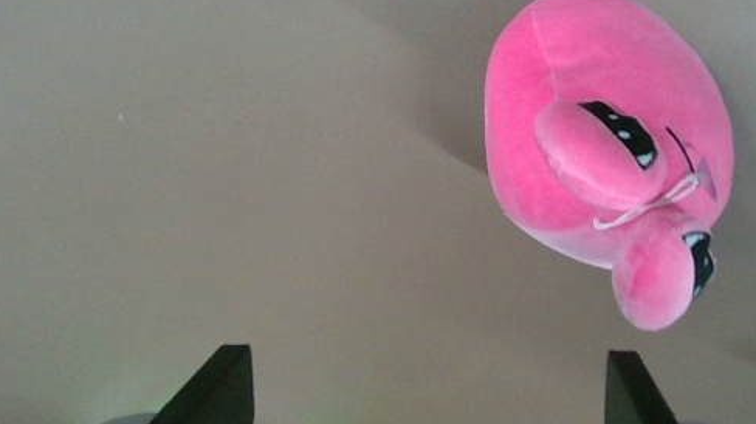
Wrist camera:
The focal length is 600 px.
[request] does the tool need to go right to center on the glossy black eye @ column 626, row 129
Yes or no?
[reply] yes
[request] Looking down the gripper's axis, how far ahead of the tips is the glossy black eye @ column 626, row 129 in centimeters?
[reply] 11.0
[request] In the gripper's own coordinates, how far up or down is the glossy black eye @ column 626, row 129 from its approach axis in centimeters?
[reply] 6.7 up
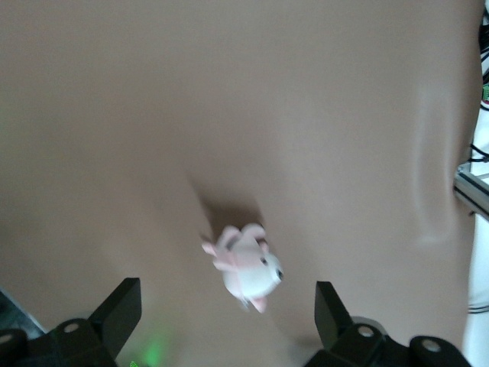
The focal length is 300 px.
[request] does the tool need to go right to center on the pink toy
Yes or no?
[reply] yes
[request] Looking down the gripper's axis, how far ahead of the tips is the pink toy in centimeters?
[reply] 37.7
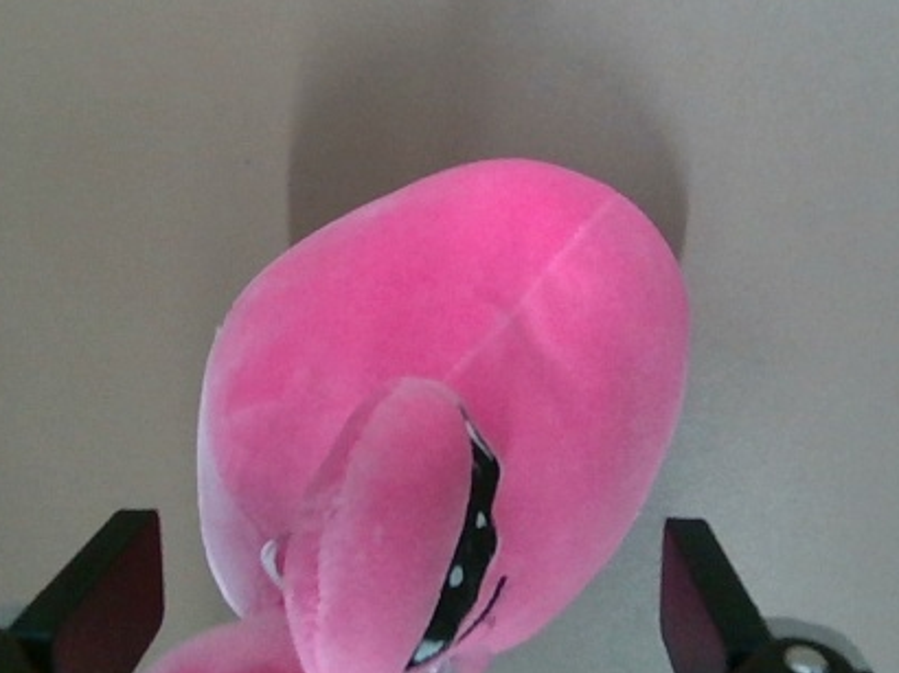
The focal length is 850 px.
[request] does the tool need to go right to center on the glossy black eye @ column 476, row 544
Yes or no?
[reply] yes
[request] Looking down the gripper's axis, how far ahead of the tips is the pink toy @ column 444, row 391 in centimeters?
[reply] 1.2
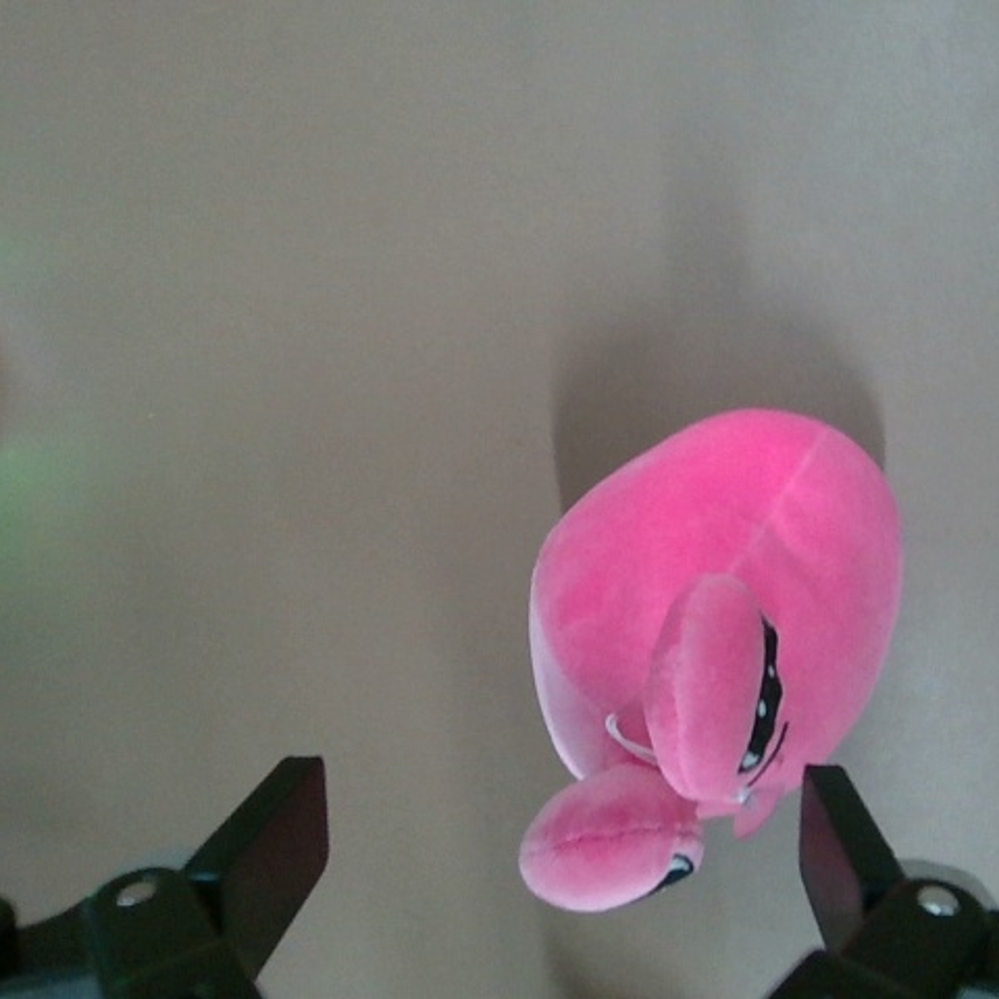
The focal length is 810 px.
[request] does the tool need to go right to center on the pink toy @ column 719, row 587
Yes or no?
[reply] yes
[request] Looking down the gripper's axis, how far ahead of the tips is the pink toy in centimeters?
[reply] 6.2
